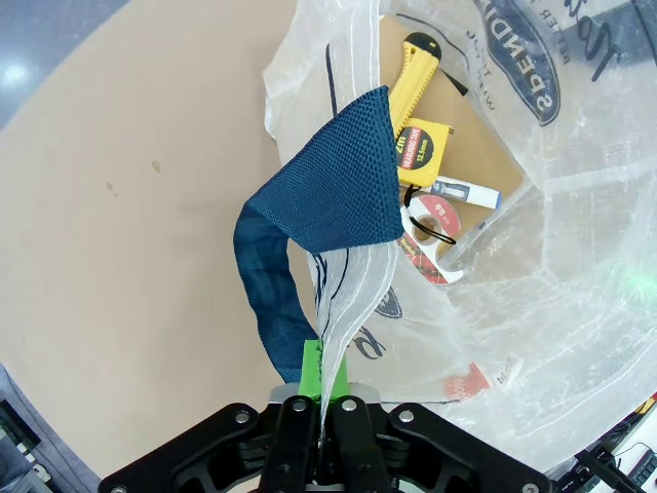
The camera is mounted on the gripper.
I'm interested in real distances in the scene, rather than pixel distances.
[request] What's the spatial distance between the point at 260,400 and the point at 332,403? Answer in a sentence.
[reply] Taking depth into account, the point at 260,400 and the point at 332,403 are 303 millimeters apart.
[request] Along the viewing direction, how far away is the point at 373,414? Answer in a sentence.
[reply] The picture puts the point at 373,414 at a depth of 107 millimeters.
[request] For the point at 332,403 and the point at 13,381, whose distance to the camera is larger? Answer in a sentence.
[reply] As for the point at 332,403 and the point at 13,381, the farther away is the point at 13,381.
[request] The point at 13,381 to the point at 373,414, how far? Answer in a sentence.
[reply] The point at 13,381 and the point at 373,414 are 487 millimeters apart.
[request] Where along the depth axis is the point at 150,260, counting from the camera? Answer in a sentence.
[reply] Looking through the camera, the point at 150,260 is about 348 millimeters away.
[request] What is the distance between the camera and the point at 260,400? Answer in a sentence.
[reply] In this image, the depth of the point at 260,400 is roughly 384 millimeters.
